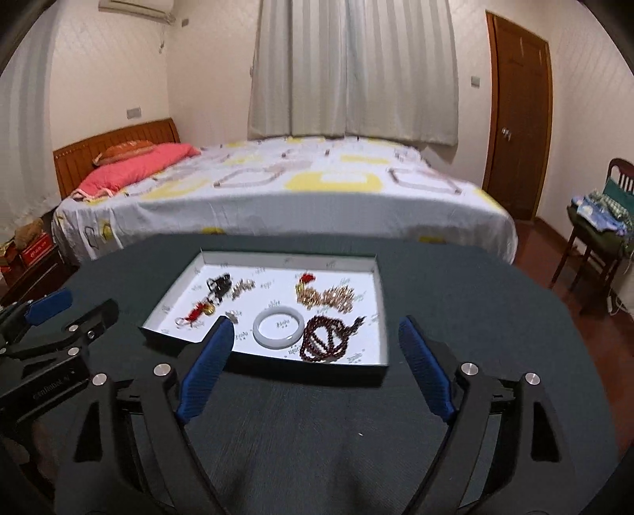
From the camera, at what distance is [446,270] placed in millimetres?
431

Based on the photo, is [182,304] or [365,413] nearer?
[365,413]

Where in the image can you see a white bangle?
[279,327]

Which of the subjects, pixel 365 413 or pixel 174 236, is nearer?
pixel 365 413

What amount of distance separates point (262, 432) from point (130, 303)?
35.1cm

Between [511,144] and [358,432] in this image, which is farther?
[511,144]

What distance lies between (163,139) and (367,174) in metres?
2.039

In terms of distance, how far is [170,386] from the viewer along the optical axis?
0.212 feet

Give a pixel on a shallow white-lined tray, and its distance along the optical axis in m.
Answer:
(380,300), 0.333 m

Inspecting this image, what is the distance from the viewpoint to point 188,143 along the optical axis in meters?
1.927

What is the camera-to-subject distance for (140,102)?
4.510 ft

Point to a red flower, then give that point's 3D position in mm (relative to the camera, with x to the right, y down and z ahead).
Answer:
[308,279], at (-15, 38, 398)

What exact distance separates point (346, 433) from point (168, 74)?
2.774 m

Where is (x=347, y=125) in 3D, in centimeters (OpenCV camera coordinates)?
(23.3, -100.0, 168.7)

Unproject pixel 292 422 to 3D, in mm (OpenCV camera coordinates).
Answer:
(-25, 171, 207)

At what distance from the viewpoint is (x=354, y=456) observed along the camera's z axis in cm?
17.1

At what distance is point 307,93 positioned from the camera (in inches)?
61.23

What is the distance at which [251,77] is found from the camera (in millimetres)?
1588

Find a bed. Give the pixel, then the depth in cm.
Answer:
(277,185), 64.6 cm

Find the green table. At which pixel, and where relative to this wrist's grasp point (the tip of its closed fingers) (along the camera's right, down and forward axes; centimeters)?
(475, 300), offset (26.8, 4.0, 21.7)

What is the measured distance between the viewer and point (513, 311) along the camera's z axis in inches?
12.20

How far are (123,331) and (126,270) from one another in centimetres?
22.8
